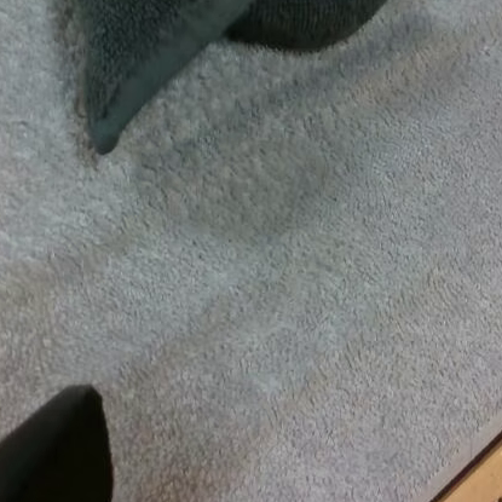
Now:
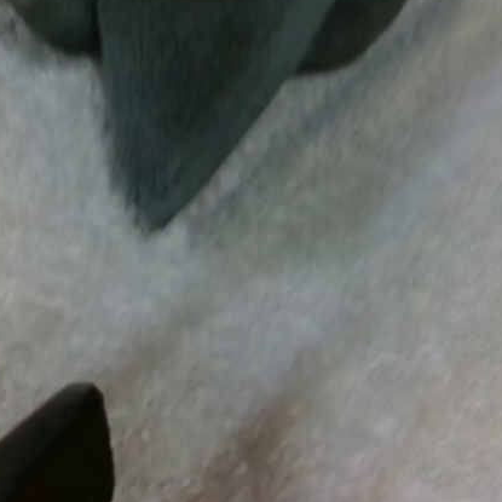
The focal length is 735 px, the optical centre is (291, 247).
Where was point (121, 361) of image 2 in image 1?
[45, 266]
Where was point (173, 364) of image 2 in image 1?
[93, 281]
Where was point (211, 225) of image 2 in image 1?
[160, 164]
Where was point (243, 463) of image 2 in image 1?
[135, 386]
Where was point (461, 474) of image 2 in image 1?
[327, 442]
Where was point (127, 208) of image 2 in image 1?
[85, 127]
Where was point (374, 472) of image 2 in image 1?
[251, 422]
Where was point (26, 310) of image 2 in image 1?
out of view
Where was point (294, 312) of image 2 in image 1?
[216, 263]
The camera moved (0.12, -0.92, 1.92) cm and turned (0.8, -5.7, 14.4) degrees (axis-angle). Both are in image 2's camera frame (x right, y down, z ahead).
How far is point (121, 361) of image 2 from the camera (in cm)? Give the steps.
In image 1: (45, 266)
Lens distortion: small
With the camera's turn undone = (45, 266) rotated by (-0.8, 5.7, -14.4) degrees = (136, 326)
Disparity in y = 326 − 361 = -35 px
Pixels from centre = 326 − 247 = 79 px
Depth = (focal length × move down − pixels from centre × move ahead) ÷ disparity = (735 × (-0.92) − 79 × 1.92) ÷ (-35) = (-676.2 − 151.68) ÷ (-35) = -827.88 ÷ (-35) = 23.7 cm
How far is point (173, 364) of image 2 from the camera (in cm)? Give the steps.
In image 1: (93, 281)
Lens distortion: small
With the camera's turn undone = (93, 281) rotated by (-0.8, 5.7, -14.4) degrees = (184, 329)
Disparity in y = 329 − 364 = -35 px
Pixels from centre = 329 − 247 = 82 px
Depth = (focal length × move down − pixels from centre × move ahead) ÷ disparity = (735 × (-0.92) − 82 × 1.92) ÷ (-35) = (-676.2 − 157.44) ÷ (-35) = -833.64 ÷ (-35) = 23.8 cm
